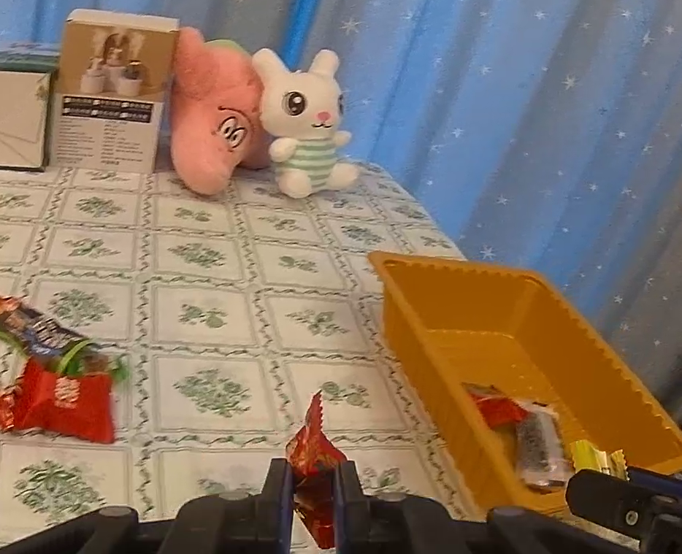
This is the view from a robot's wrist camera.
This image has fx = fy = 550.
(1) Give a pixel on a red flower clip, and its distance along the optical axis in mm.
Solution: can't see any red flower clip
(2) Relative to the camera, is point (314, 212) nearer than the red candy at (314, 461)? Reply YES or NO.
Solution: NO
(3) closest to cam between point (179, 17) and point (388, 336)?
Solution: point (388, 336)
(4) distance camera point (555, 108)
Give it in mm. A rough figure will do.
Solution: ~903 millimeters
